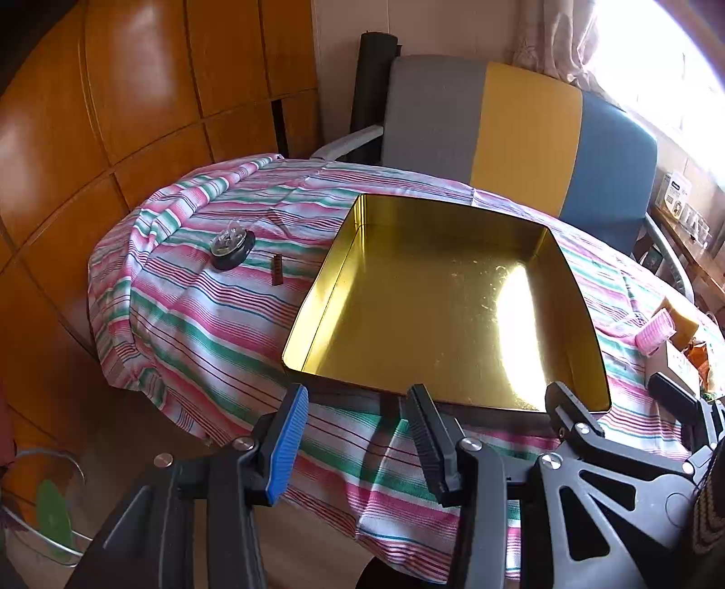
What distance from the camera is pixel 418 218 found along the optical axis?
35.9 cm

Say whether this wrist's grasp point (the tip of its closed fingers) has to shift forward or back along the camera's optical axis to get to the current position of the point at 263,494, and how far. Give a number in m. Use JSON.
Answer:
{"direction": "back", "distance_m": 0.069}

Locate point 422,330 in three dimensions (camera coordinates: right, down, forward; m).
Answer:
(0.064, 0.014, 0.266)

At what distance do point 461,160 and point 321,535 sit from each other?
1.323 meters

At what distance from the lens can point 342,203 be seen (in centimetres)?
43.8

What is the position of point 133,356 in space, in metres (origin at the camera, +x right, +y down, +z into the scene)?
(-0.359, 0.064, 0.339)

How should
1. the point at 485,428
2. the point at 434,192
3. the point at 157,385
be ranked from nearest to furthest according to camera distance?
the point at 485,428
the point at 157,385
the point at 434,192

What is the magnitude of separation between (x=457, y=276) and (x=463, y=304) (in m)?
0.043

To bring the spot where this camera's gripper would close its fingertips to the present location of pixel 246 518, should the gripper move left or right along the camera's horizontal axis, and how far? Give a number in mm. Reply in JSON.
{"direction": "left", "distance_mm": 26}

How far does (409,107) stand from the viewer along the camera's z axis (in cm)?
82.7

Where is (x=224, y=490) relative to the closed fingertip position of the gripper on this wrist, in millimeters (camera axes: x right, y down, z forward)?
(-34, 10, -75)

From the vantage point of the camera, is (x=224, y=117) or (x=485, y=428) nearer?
(x=485, y=428)

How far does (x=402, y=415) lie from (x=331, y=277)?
158 mm

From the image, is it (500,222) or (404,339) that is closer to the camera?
(404,339)

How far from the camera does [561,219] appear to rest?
30.40 inches

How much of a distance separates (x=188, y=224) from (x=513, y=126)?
1019 mm

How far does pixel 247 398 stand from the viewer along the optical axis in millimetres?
228

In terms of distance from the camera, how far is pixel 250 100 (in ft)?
2.688

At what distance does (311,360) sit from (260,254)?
19.7cm

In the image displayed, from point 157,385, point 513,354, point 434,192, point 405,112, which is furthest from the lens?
point 405,112

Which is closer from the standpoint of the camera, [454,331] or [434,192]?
[454,331]

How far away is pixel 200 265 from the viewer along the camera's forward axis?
35.7cm

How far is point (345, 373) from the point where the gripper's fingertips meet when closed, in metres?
0.112

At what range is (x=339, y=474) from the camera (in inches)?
7.44

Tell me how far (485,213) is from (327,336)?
0.259m

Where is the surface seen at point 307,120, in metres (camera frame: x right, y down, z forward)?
(-0.256, -1.016, 1.165)

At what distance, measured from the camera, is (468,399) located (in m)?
0.220
